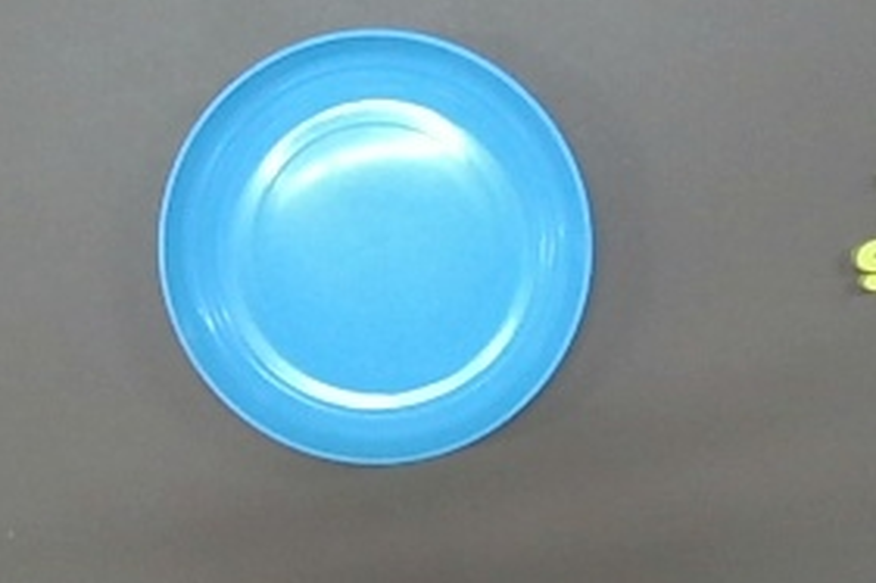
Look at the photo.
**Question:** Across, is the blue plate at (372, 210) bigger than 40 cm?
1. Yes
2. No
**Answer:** 2

